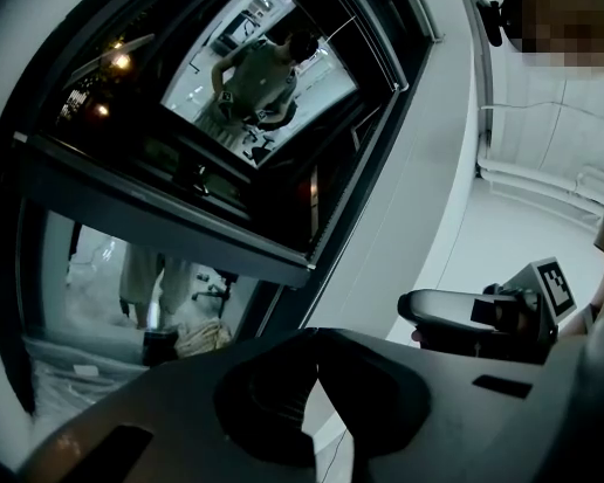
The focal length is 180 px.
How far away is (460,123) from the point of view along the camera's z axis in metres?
0.377

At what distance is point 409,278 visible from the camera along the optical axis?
380 mm

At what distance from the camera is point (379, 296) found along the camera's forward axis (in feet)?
1.366

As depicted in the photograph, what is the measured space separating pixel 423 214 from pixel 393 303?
0.799 feet

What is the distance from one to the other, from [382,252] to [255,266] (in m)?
0.330

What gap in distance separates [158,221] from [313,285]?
42.0 cm

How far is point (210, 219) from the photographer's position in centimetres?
32.3

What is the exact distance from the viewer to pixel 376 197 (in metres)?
0.519

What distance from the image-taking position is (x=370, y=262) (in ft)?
1.528

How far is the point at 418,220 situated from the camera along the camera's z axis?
40.7 centimetres

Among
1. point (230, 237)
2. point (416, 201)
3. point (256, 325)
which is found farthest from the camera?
point (256, 325)

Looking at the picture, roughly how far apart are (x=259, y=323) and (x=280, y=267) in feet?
1.026

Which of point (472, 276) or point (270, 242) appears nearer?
point (270, 242)

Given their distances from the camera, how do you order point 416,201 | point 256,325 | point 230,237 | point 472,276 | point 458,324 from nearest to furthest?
point 458,324
point 230,237
point 416,201
point 256,325
point 472,276

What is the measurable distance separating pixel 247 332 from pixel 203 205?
0.521 m

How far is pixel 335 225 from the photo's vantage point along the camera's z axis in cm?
52.5

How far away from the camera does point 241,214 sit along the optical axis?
72.5 centimetres

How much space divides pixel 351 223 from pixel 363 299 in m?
0.221

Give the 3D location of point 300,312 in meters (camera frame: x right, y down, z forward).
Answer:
(-0.007, 0.221, 0.528)

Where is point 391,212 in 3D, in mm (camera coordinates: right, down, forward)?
(255, -85, 468)

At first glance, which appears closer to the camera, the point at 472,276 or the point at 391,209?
the point at 391,209

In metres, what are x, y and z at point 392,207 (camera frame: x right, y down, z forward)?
(0.260, -0.099, 0.470)

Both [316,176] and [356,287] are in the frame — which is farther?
[316,176]
